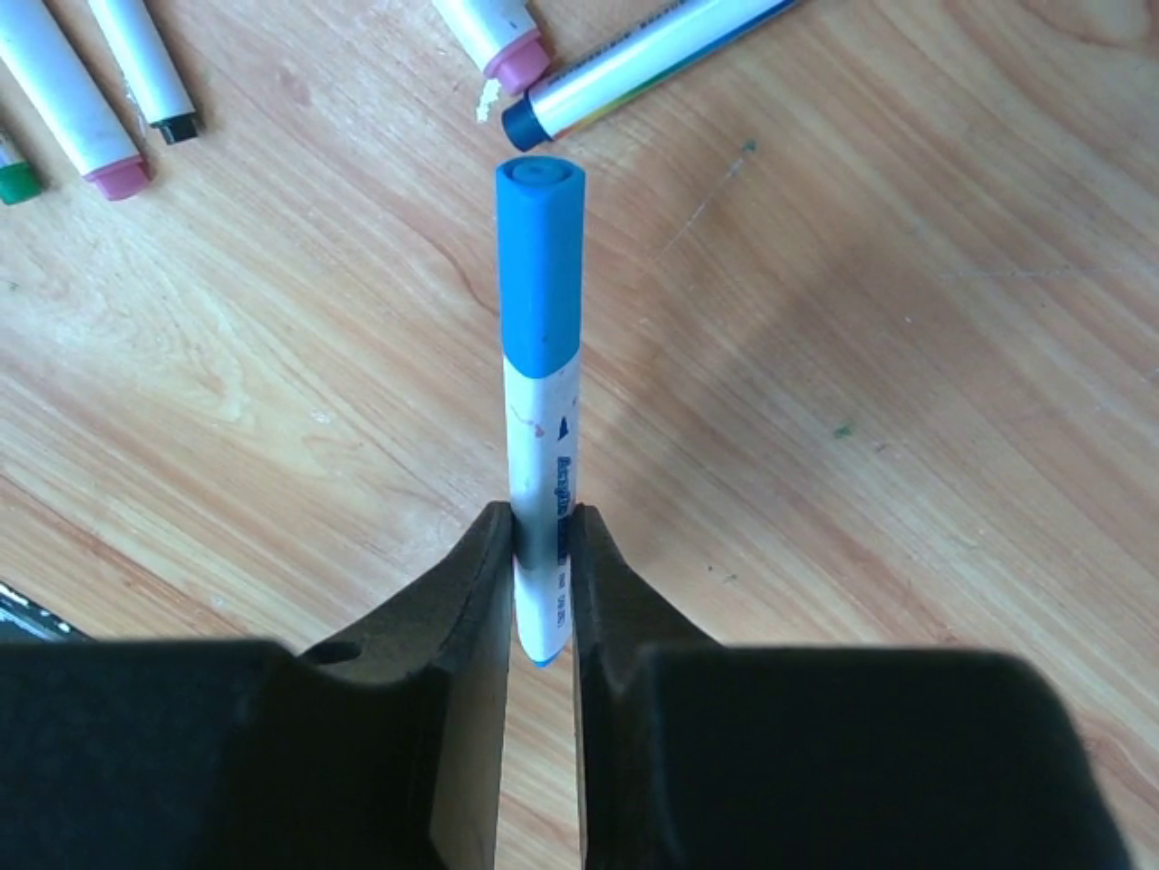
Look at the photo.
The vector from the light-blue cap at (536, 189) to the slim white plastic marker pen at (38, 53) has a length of 13.6 centimeters.
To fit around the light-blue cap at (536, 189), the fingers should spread 1.2 centimeters.
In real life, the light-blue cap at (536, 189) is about 3.2 centimeters long.
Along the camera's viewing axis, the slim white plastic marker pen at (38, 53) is 15.0 centimeters out.
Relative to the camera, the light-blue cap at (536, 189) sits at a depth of 8.9 centimeters.
